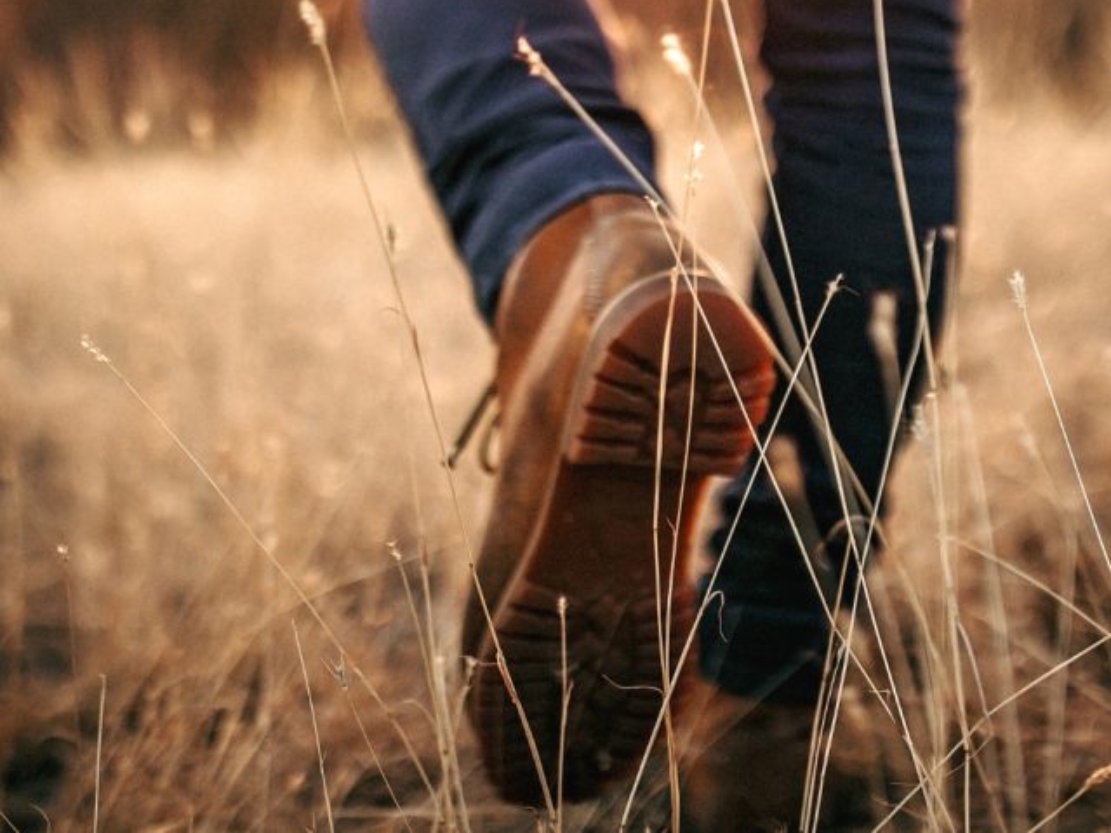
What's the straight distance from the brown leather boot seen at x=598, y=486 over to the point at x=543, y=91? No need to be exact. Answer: 184 millimeters.
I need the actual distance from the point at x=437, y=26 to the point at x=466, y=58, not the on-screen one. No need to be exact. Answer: 23 millimeters.
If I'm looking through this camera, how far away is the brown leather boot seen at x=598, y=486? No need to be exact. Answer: 569 millimeters.
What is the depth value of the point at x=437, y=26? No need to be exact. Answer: 640 millimeters.
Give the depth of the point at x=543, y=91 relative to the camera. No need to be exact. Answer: 624 millimeters.
